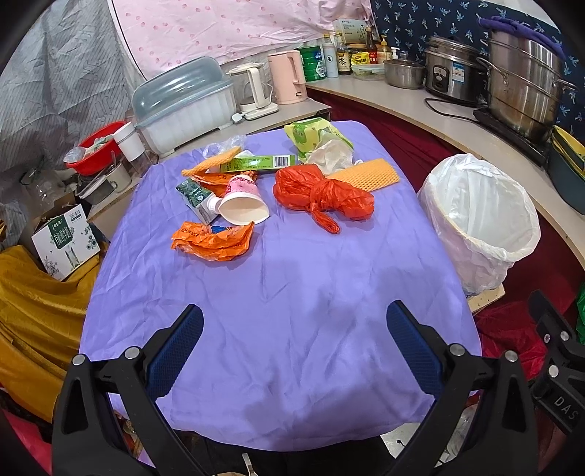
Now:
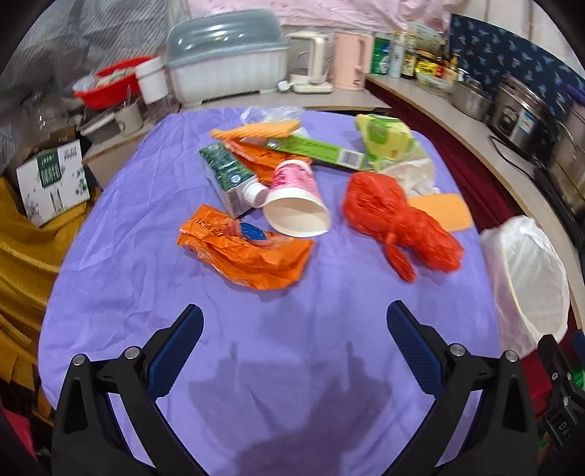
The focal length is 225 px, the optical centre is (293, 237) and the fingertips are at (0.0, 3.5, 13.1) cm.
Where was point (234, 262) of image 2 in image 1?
[206, 248]
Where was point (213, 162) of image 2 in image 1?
[185, 191]
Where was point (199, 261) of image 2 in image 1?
[187, 256]
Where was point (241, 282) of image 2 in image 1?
[211, 258]
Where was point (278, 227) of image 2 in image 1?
[235, 222]
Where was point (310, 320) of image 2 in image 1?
[262, 274]
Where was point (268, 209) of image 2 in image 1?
[225, 212]
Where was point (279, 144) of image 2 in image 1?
[230, 167]
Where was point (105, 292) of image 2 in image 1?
[128, 297]
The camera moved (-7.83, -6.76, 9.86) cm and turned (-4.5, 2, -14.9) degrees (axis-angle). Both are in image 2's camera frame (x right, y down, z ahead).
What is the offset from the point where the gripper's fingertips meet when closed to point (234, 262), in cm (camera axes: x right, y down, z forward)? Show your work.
In image 1: (206, 248)
Lens distortion: small
With the camera's turn undone = (206, 248) rotated by (4.5, -2, 14.9) degrees = (199, 206)
Shift in y = 206 - 262 = -56 px
Pixels from centre = 206 - 237 = -31 px
Depth = (focal length × move down - pixels from centre × move ahead) / shift = (225 × (-6.76) - (-31) × 9.86) / (-56) = (-1521 - (-305.66)) / (-56) = -1215.34 / (-56) = 21.7 cm
Right of the camera ≈ -5.9 cm
Down from the camera ≈ 2.5 cm
From the fingertips = (right, down, depth) - fingertips = (-5.9, 2.5, 21.7) - (0.0, 3.5, 13.1) = (-5.9, -1.0, 8.6) cm
Between the fingers? no
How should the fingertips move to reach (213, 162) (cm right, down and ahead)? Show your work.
In image 1: (185, 191)
Lens distortion: too large to triangulate
Depth by eye ≈ 26.8 cm
Right of the camera ≈ -10.4 cm
Down from the camera ≈ -9.8 cm
From the fingertips = (right, down, depth) - fingertips = (-10.4, -9.8, 26.8) - (0.0, 3.5, 13.1) = (-10.4, -13.3, 13.7) cm
Between the fingers? no
